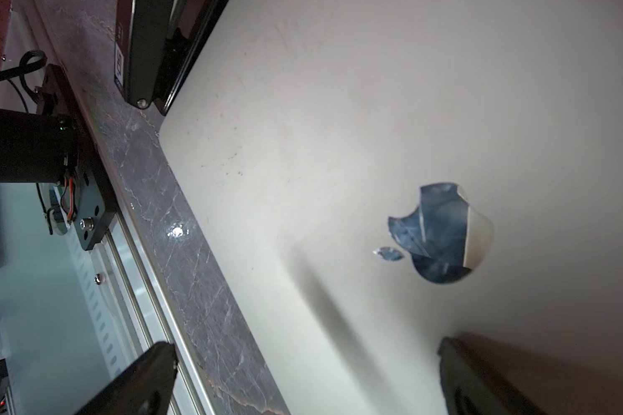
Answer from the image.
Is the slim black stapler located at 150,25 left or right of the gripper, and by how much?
left: 8.6 centimeters

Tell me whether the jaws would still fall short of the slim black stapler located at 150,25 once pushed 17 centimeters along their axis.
no

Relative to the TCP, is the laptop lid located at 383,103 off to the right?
yes

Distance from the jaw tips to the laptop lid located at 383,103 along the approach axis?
~5.3 centimeters

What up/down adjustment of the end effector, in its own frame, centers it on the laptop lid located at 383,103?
up: 6.9 centimeters

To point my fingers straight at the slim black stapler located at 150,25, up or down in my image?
up

